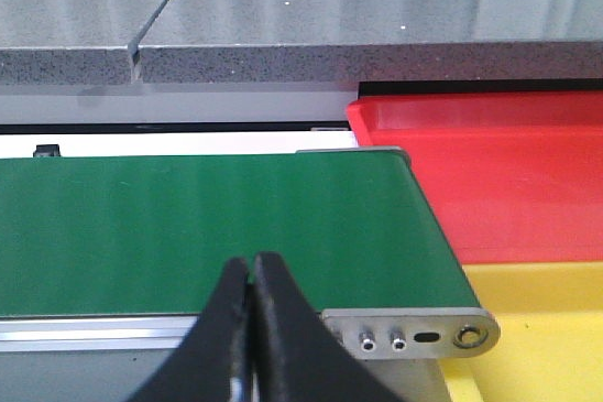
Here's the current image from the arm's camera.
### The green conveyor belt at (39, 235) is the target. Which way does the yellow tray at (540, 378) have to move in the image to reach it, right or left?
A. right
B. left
B

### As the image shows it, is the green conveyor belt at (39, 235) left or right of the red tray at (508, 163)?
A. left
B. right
A

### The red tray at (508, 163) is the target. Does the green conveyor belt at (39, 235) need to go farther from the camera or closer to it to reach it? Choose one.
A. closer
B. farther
B

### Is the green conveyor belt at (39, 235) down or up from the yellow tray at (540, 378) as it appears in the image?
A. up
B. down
A

